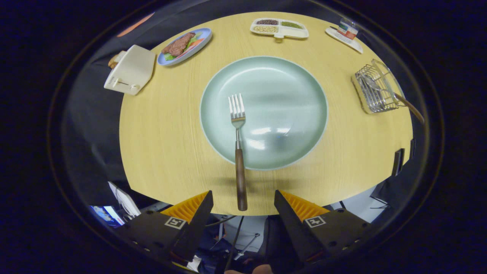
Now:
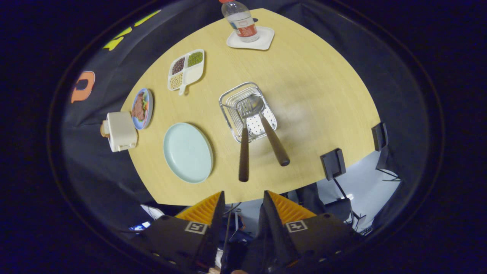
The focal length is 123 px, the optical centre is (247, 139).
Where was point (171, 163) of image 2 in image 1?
[205, 119]
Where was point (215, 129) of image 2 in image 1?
[325, 89]
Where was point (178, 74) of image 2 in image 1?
[269, 26]
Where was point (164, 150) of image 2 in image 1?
[206, 91]
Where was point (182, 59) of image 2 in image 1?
[273, 20]
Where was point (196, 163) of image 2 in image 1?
[274, 130]
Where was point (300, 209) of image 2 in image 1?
on the gripper
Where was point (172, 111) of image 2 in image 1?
[246, 50]
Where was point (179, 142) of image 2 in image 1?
[249, 86]
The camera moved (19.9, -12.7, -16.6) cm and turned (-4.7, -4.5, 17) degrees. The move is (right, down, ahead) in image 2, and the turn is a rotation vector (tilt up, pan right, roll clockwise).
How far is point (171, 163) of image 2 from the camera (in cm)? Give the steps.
Match in image 1: (205, 119)
Lens distortion: too large to triangulate
Estimated depth ≈ 35.5 cm
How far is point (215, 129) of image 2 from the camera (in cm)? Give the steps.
Match in image 1: (325, 89)
Lens distortion: too large to triangulate
Estimated depth ≈ 31.6 cm
